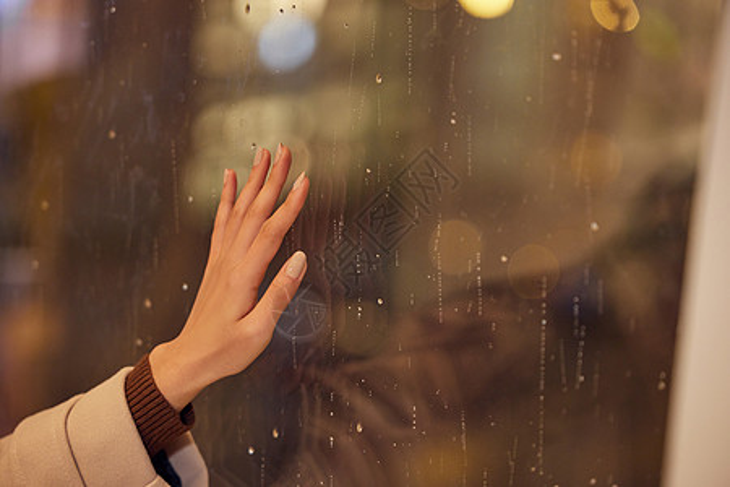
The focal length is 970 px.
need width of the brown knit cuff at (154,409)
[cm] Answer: 5.8
